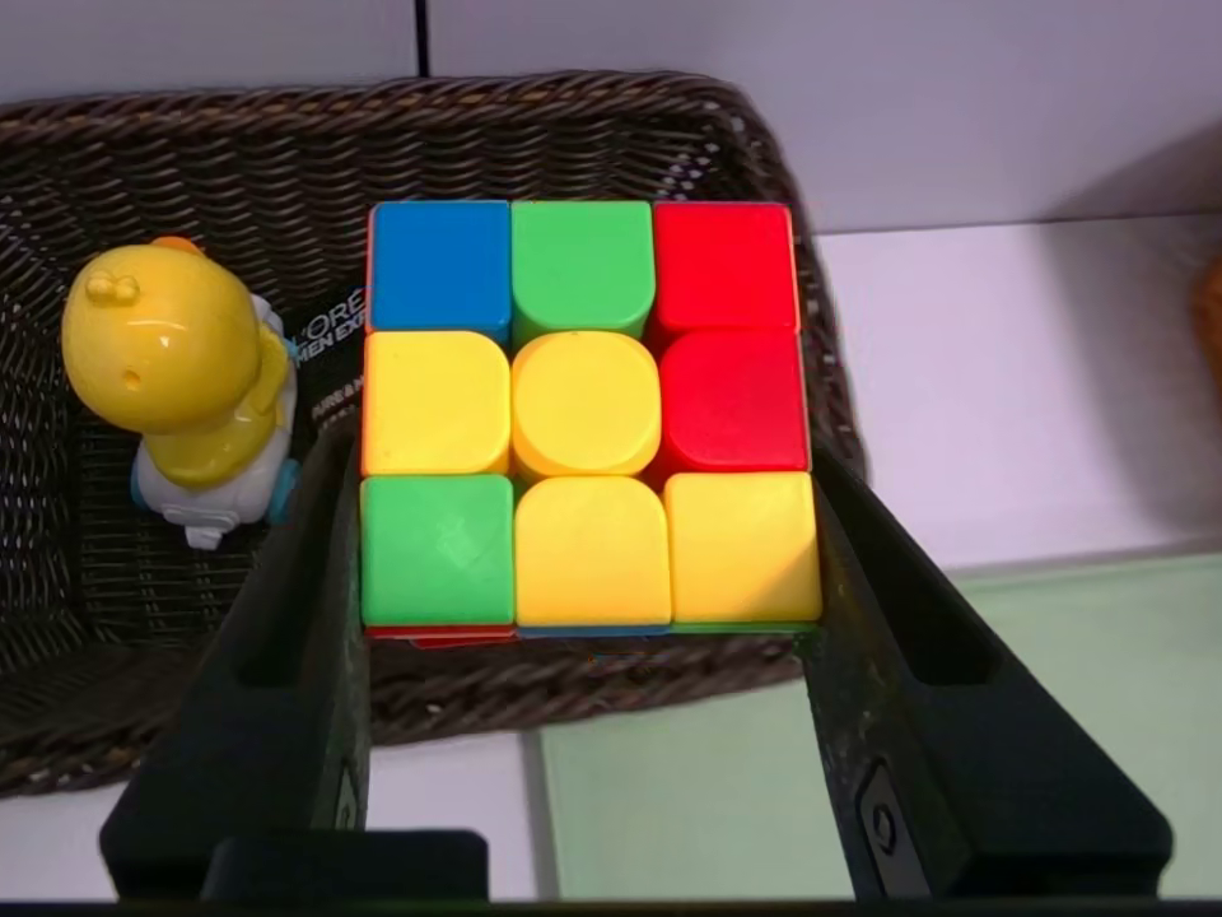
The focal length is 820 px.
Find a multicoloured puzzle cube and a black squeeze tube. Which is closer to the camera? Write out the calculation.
Multicoloured puzzle cube: at (584, 413), depth ≈ 10.9 cm
Black squeeze tube: at (335, 350), depth ≈ 29.5 cm
Depths: 10.9 < 29.5
Closer: multicoloured puzzle cube
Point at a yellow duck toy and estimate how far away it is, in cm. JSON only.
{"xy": [182, 369], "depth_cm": 21.2}
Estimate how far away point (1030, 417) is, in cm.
36.0
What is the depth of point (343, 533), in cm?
10.3
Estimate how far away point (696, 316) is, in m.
0.112
